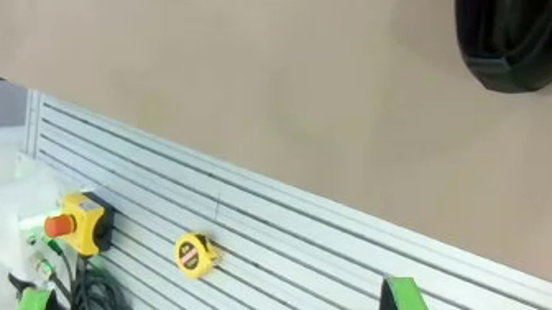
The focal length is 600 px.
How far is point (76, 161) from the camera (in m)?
1.020
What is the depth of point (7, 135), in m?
2.253
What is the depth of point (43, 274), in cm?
102.4
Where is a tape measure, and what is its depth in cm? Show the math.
Position in the image: (194, 253)
Edge pixels: (180, 237), (208, 272)
Apparent size = sqrt((208 - 180)^2 + (272 - 237)^2) = 45 px
Real size ≈ 6.2 cm
Depth = focal length * real size / apparent size = 600 * 6.2 / 45 = 82.7 cm
